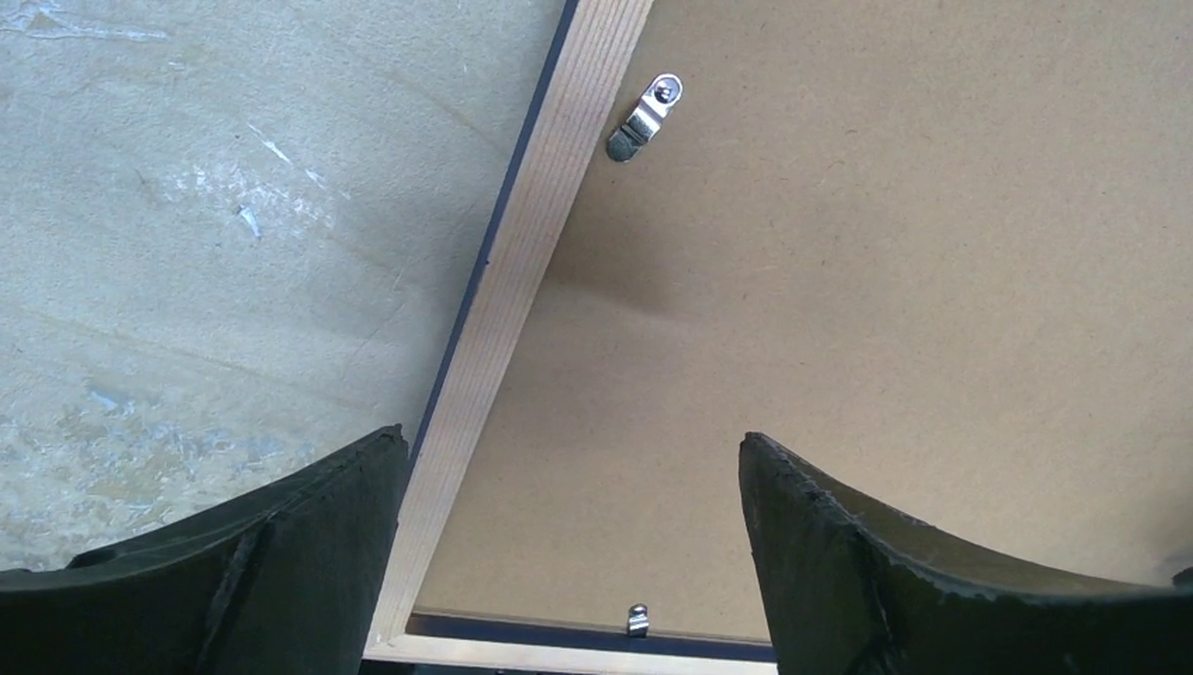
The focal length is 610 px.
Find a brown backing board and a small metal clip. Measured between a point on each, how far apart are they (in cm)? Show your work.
Brown backing board: at (871, 274), depth ≈ 19.2 cm
Small metal clip: at (635, 132), depth ≈ 15.5 cm
Difference in the image plane ≈ 8.4 cm
Depth difference = 19.2 - 15.5 = 3.7 cm
Total distance = sqrt(difference in the image plane^2 + depth difference^2) = sqrt(8.4^2 + 3.7^2) = 9.2 cm
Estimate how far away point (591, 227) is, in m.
0.167
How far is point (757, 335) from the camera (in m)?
0.195
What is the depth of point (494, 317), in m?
0.175
